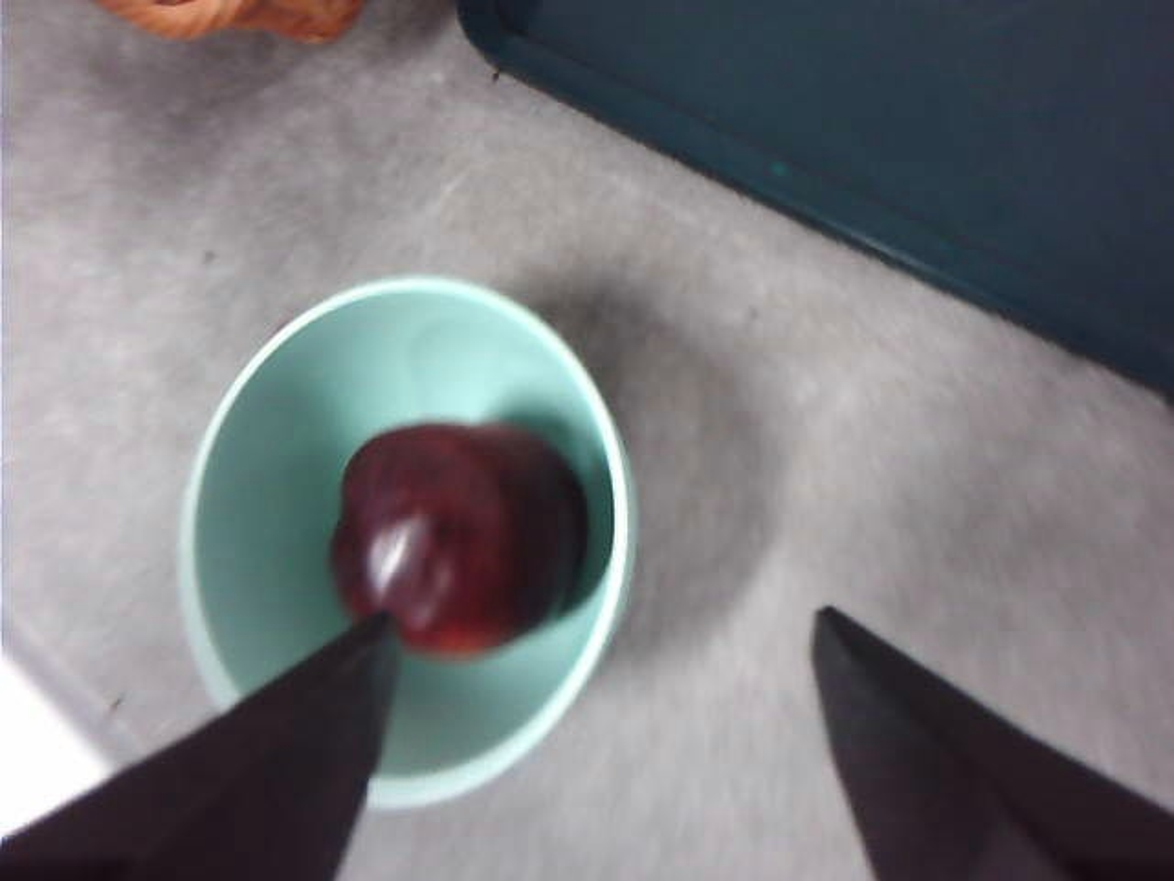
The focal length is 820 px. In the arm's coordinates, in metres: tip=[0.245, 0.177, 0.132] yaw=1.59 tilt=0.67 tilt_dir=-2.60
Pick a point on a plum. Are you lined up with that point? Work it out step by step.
Plum: at (461, 536)
Spot straight below the gripper: (749, 625)
Offset right in the picture ≈ -0.056 m
Offset up in the picture ≈ 0.019 m
Picture right, in the arm's axes = (cos(yaw), sin(yaw)) = (cos(1.59), sin(1.59)) = (-0.019, 1.000)
Picture up, in the arm's axes = (-sin(yaw), cos(yaw)) = (-1.000, -0.019)
Move = offset right × picture right + offset up × picture up = -0.056 × (-0.019, 1.000) + 0.019 × (-1.000, -0.019) = (-0.018, -0.056) m
New position = tip + move = (0.245, 0.177) + (-0.018, -0.056) = (0.227, 0.121) m
Distance to move = √((-0.018)² + (-0.056)²) = 0.059 m
Lined up (within 0.02 m)? 0.059 ≥ 0.02, so no
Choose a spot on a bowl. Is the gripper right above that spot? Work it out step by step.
Bowl: at (277, 423)
Spot straight below the gripper: (749, 625)
Offset right in the picture ≈ -0.121 m
Offset up in the picture ≈ 0.052 m
Picture right, in the arm's axes = (cos(yaw), sin(yaw)) = (cos(1.59), sin(1.59)) = (-0.019, 1.000)
Picture up, in the arm's axes = (-sin(yaw), cos(yaw)) = (-1.000, -0.019)
Move = offset right × picture right + offset up × picture up = -0.121 × (-0.019, 1.000) + 0.052 × (-1.000, -0.019) = (-0.050, -0.122) m
New position = tip + move = (0.245, 0.177) + (-0.050, -0.122) = (0.195, 0.055) m
Distance to move = √((-0.050)² + (-0.122)²) = 0.132 m
Lined up (within 0.02 m)? 0.132 ≥ 0.02, so no
